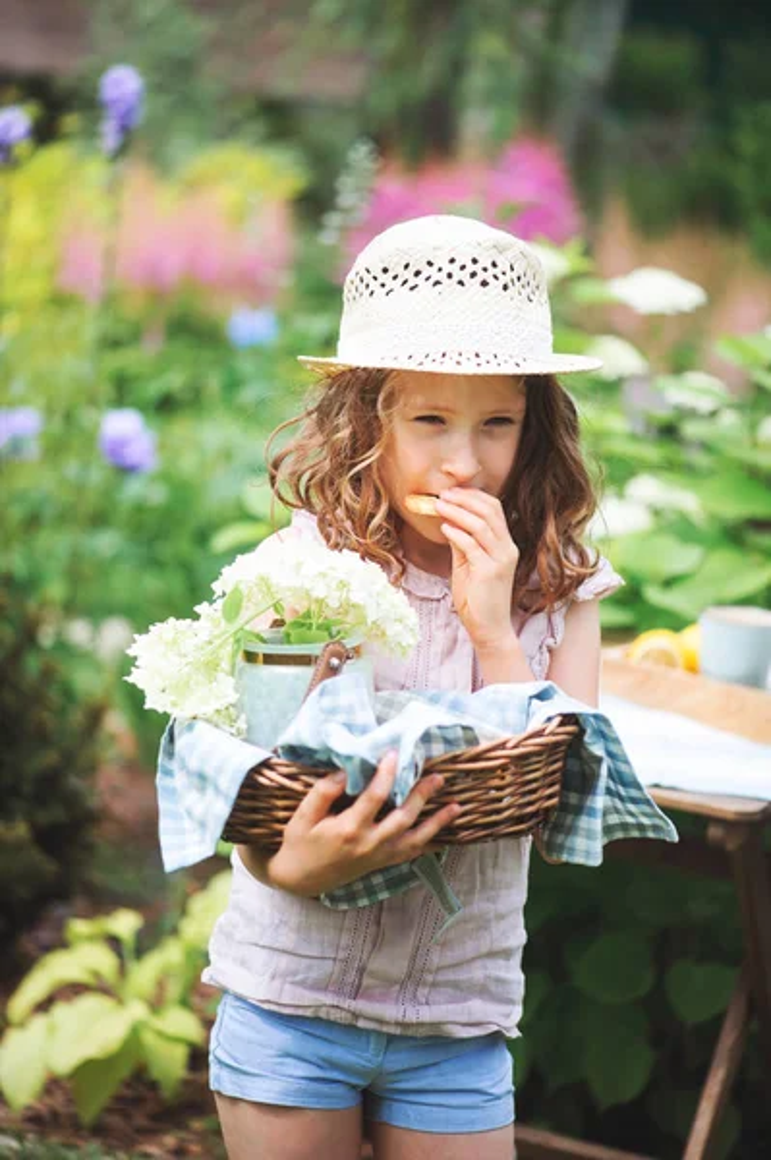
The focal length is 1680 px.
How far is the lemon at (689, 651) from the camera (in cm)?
295.1
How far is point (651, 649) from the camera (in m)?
2.928
